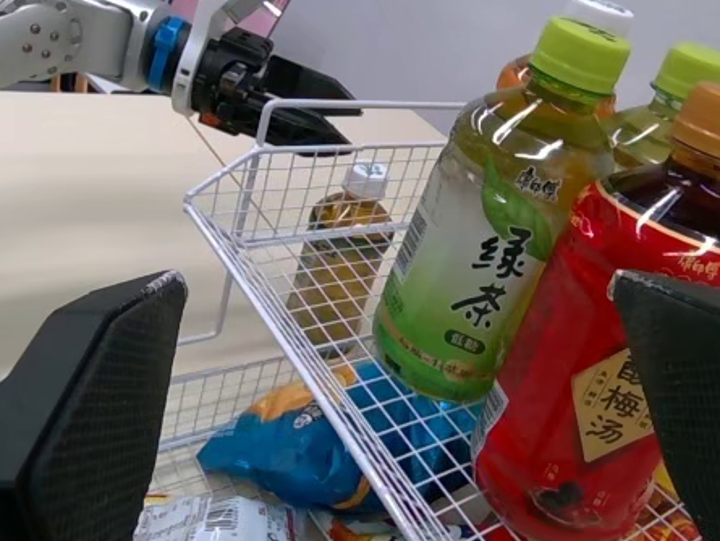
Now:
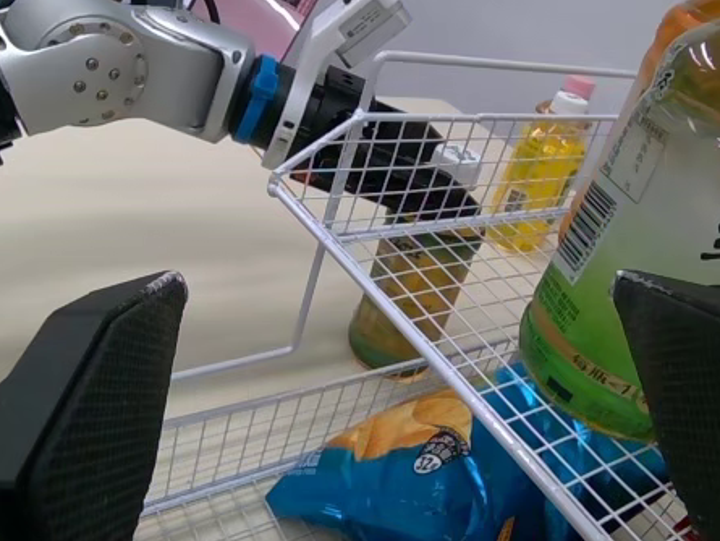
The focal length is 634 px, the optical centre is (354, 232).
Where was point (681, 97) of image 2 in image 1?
[459, 152]
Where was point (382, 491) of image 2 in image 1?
[275, 444]
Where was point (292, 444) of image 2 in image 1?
[221, 413]
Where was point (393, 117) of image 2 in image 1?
[285, 149]
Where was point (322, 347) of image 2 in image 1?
[258, 333]
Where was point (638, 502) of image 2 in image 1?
[437, 445]
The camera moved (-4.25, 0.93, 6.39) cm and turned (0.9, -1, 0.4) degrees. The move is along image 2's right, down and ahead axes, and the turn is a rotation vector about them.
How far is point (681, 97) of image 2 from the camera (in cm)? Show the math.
In image 1: (459, 152)
Lens distortion: small
Corrected for the turn = (459, 152) rotated by (-0.9, 1, -0.4) degrees = (470, 161)
Shift in x = 470 - 681 = -211 px
Pixels from centre = 470 - 354 = 116 px
Depth = (focal length × move right - pixels from centre × move ahead) / shift = (634 × (-4.25) - 116 × 6.39) / (-211) = (-2694.5 - 741.24) / (-211) = -3435.74 / (-211) = 16.3 cm
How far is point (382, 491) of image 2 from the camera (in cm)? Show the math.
In image 1: (275, 444)
Lens distortion: small
Corrected for the turn = (275, 444) rotated by (-0.9, 1, -0.4) degrees = (287, 455)
Shift in x = 287 - 382 = -95 px
Pixels from centre = 287 - 354 = -67 px
Depth = (focal length × move right - pixels from centre × move ahead) / shift = (634 × (-4.25) - (-67) × 6.39) / (-95) = (-2694.5 - (-428.13)) / (-95) = -2266.37 / (-95) = 23.9 cm
